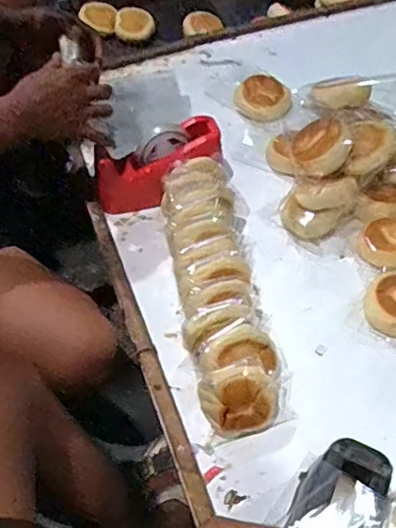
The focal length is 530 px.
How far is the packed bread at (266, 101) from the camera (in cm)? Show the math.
Opposite edges: (233, 98), (291, 98)
True span ≈ 10.6 cm
Span in the image = 291 − 233 = 58 px
Distance from the camera = focal length × true span / span in the image = 530 × 10.6 / 58 = 96.9 cm
